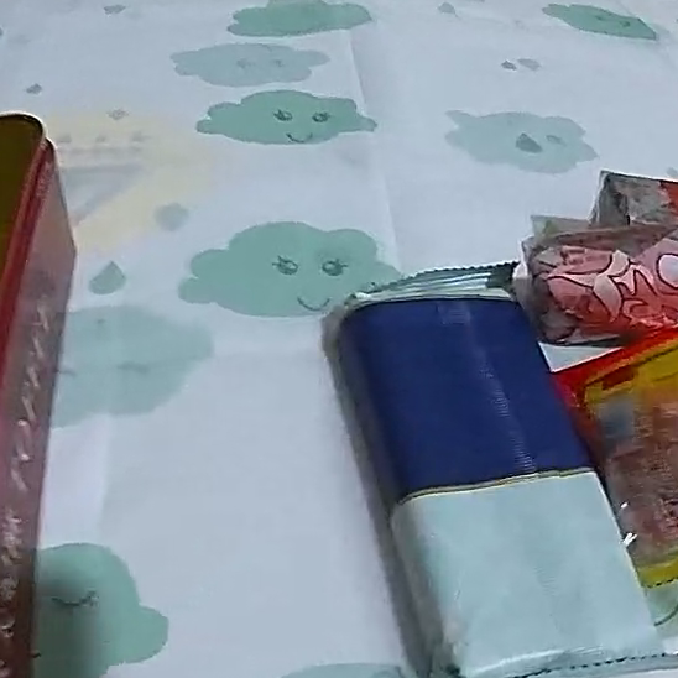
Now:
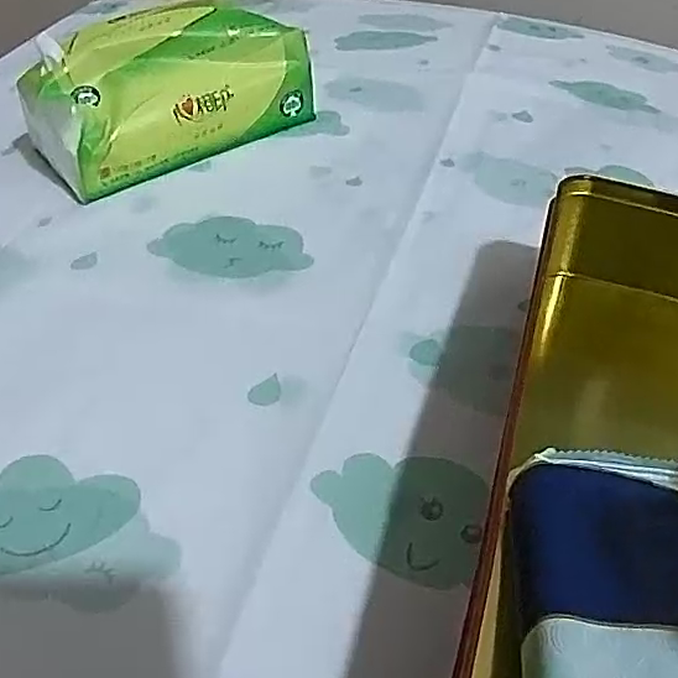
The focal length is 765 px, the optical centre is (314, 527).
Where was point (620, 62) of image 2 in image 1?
out of view
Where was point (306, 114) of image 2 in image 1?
out of view
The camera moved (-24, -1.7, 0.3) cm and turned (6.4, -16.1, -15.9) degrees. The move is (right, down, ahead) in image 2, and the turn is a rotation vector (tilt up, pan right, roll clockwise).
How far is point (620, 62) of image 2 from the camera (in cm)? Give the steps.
Match in image 1: out of view, so can't triangulate
Depth ≈ 43.1 cm
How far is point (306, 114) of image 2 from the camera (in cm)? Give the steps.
Match in image 1: out of view, so can't triangulate
Depth ≈ 36.5 cm
